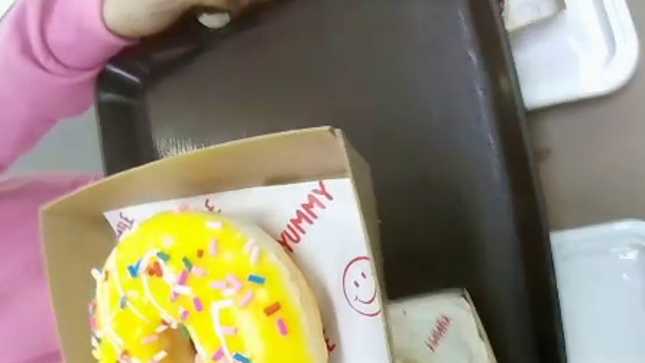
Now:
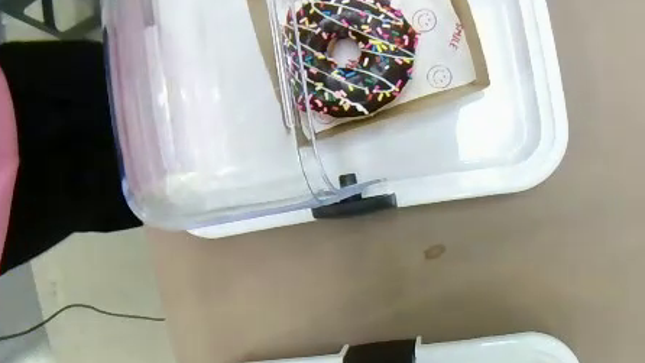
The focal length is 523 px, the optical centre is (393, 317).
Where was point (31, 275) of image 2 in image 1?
hidden
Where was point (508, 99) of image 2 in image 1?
[590, 22]
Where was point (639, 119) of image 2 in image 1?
out of view
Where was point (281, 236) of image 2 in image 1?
hidden
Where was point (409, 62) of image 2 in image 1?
out of view
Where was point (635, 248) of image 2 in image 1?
out of view
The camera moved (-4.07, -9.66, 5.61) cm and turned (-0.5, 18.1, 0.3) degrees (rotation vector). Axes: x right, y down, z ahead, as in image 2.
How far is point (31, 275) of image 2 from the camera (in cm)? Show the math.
Match in image 1: hidden, so can't triangulate
Depth by eye ≈ 145.1 cm
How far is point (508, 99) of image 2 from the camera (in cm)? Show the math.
Match in image 1: (590, 22)
Lens distortion: too large to triangulate
Depth by eye ≈ 34.6 cm
